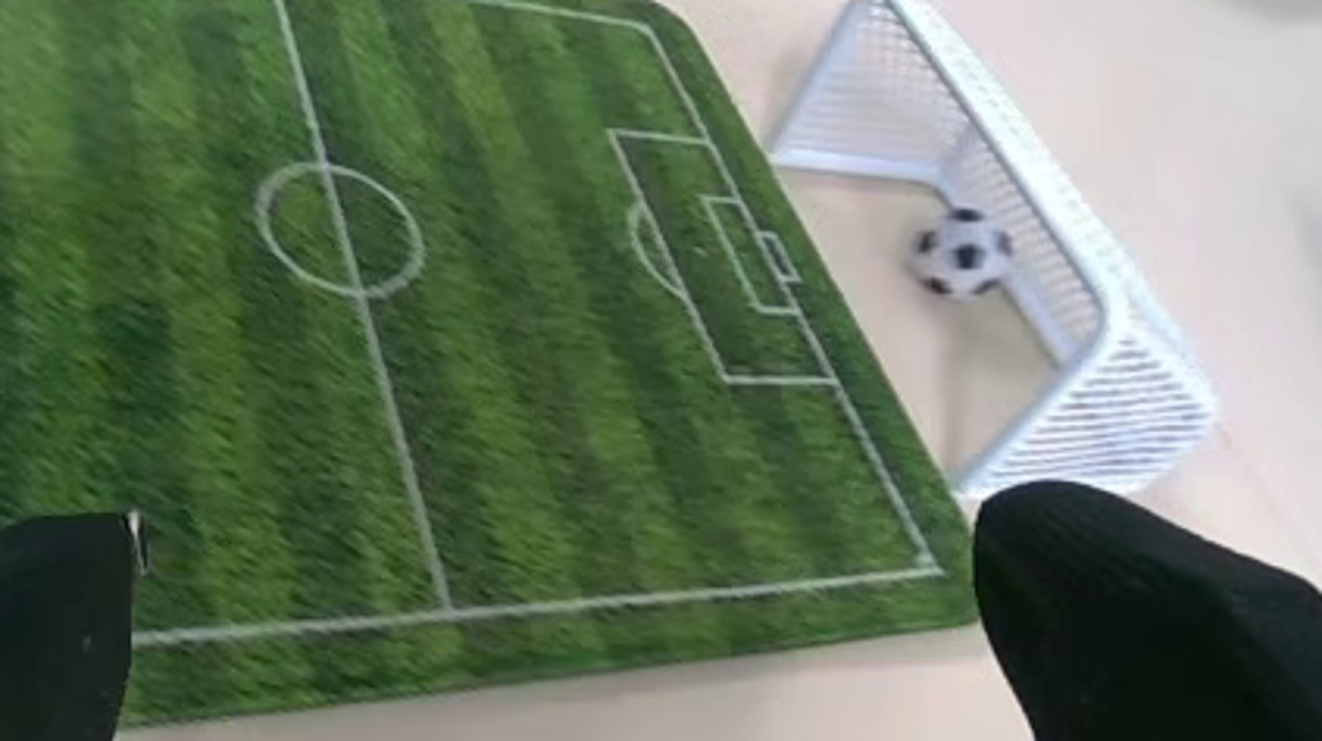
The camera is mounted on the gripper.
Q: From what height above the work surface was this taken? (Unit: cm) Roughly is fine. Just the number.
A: 17
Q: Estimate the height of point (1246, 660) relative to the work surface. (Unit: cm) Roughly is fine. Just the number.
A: 12
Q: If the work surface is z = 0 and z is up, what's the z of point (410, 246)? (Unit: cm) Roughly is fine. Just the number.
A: 0
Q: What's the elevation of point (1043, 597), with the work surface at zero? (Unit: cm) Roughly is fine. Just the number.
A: 11
